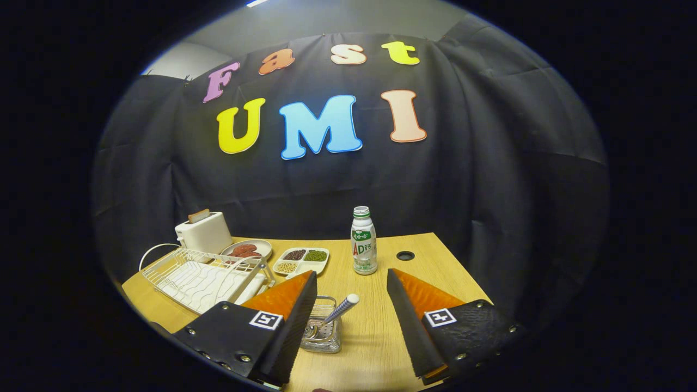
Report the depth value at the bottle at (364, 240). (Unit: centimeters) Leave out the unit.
39.8
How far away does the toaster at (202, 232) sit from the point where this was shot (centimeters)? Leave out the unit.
44.3
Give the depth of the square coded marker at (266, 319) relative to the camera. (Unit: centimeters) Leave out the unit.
6.1
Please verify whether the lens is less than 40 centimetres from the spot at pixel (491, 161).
No.
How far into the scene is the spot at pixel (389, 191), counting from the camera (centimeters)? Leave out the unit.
73.6
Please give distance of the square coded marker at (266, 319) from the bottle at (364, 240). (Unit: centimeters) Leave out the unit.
34.5
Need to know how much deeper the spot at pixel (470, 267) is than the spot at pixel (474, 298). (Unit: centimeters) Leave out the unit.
40.0
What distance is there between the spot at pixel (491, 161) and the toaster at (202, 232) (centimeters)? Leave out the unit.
112.9
